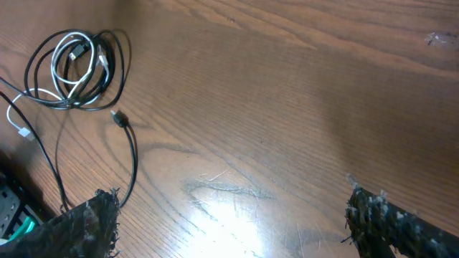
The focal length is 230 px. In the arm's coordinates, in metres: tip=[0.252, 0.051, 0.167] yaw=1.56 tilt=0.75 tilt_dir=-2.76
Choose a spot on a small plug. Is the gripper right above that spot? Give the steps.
Small plug: at (120, 118)
Going straight down, the gripper lands at: (282, 198)
Error right in the image ≈ -0.244 m
Error up in the image ≈ 0.114 m
Image right, in the arm's axes = (cos(yaw), sin(yaw)) = (cos(1.56), sin(1.56)) = (0.011, 1.000)
Image up, in the arm's axes = (-sin(yaw), cos(yaw)) = (-1.000, 0.011)
Move = error right × image right + error up × image up = -0.244 × (0.011, 1.000) + 0.114 × (-1.000, 0.011) = (-0.117, -0.243) m
Goal = tip + move = (0.252, 0.051) + (-0.117, -0.243) = (0.135, -0.192) m
Length of the move = √((-0.117)² + (-0.243)²) = 0.270 m
Lined up (within 0.02 m)? 0.270 ≥ 0.02, so no
